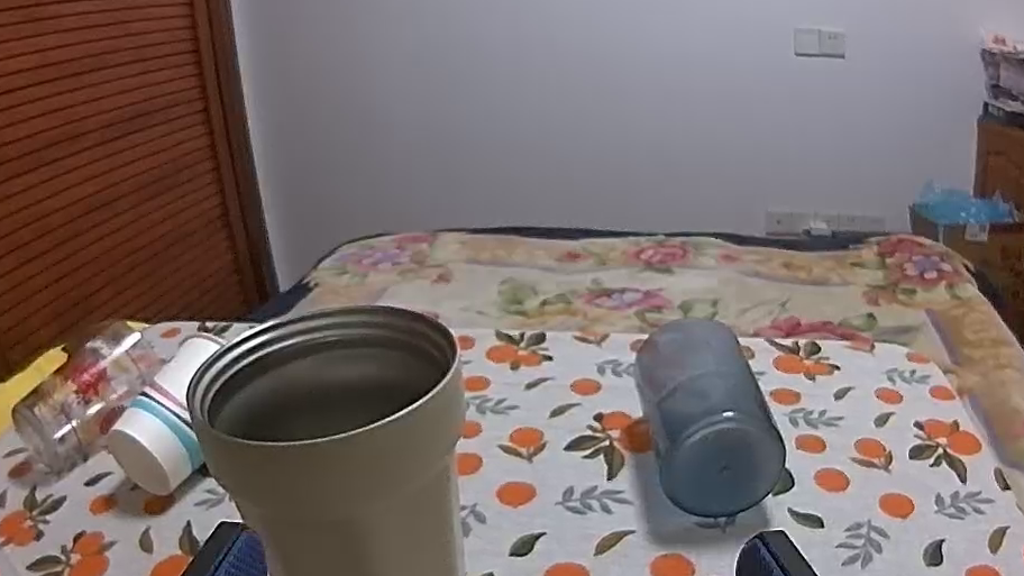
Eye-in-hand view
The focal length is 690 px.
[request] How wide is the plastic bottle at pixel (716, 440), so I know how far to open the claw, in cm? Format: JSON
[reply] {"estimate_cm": 6}
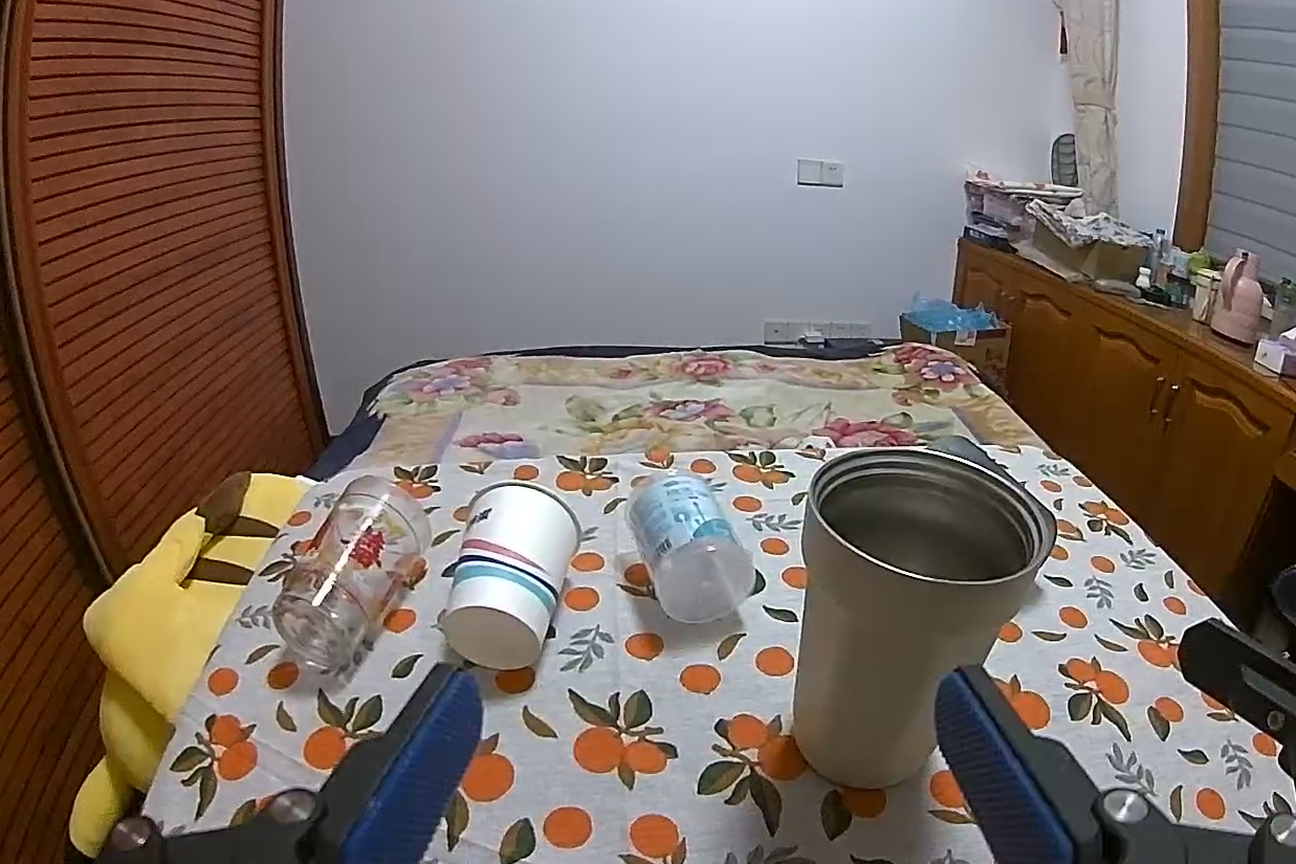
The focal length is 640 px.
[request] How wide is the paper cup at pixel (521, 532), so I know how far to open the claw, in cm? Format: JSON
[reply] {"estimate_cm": 6}
